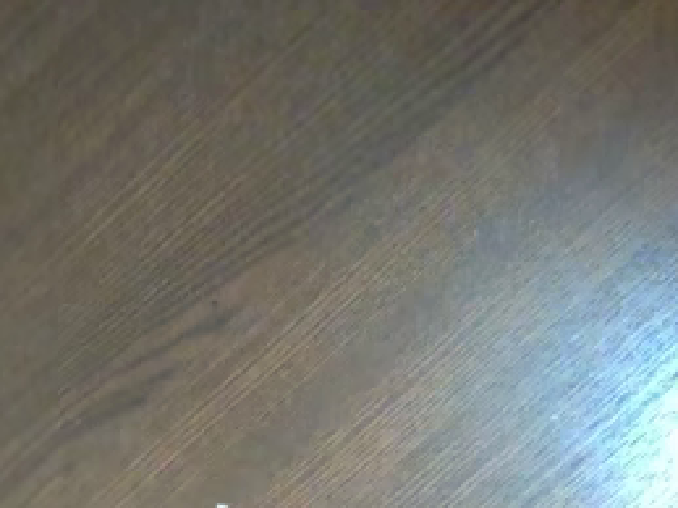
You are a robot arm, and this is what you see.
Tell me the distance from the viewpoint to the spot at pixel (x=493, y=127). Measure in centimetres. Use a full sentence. The camera is separated from the spot at pixel (x=493, y=127) by 37.0 centimetres.
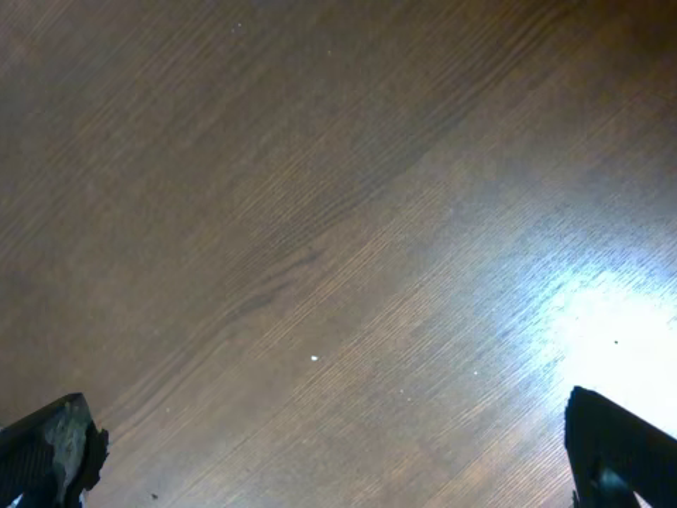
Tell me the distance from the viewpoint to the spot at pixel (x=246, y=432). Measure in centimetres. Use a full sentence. The camera is separated from the spot at pixel (x=246, y=432) by 38.1 centimetres.
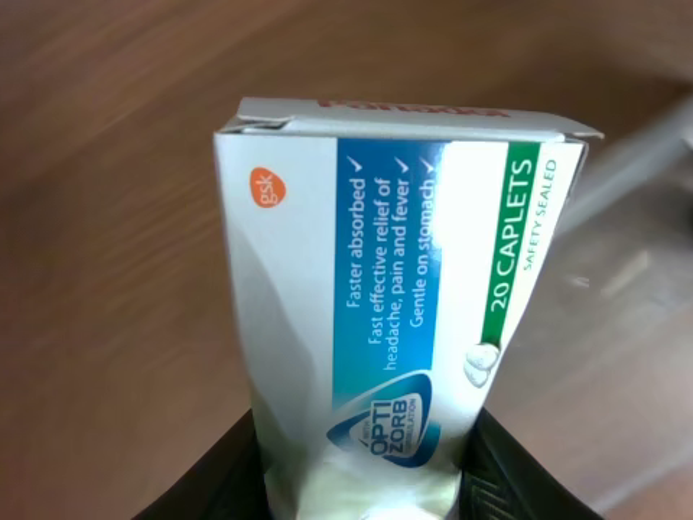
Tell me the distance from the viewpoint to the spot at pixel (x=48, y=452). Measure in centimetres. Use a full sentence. The camera is separated from the spot at pixel (x=48, y=452) by 34.2 centimetres.
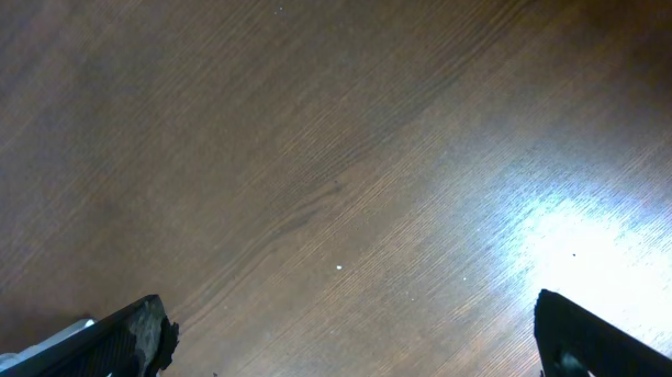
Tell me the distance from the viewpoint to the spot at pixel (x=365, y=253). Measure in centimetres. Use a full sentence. The camera is separated from the spot at pixel (x=365, y=253) by 37.3 centimetres.
